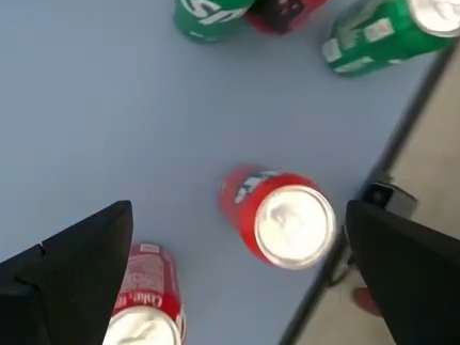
| the red can at (285, 217) offset from gripper (L/R) | Right: 3.8 cm |
| the red can at (285, 217) forward offset from the jaw tips along the approach axis | 9.6 cm |
| required vertical TCP shift to the red can at (285, 217), wrist frame | Down: 5.6 cm |
